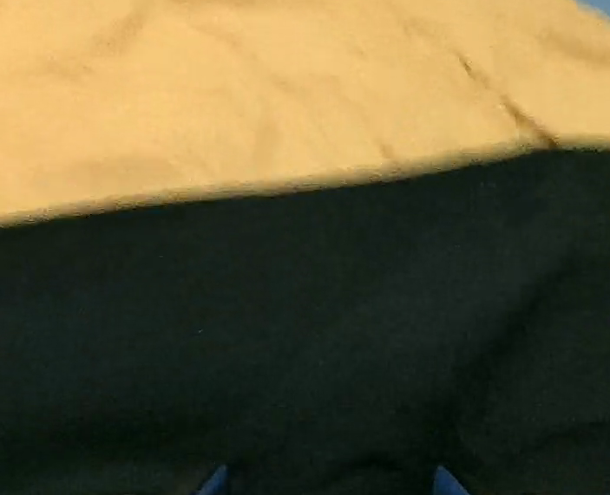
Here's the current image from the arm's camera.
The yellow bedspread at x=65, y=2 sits 0.378 meters from the camera.
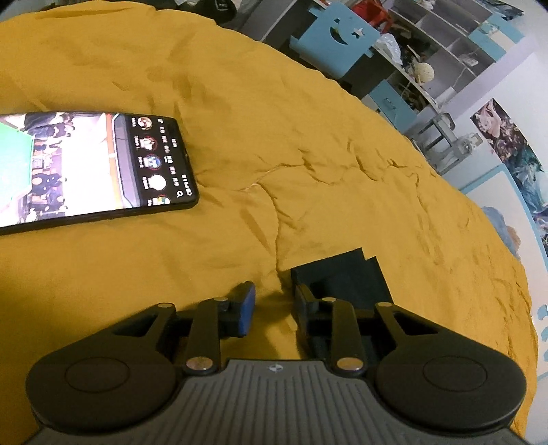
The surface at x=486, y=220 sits 0.941 meters from the camera.
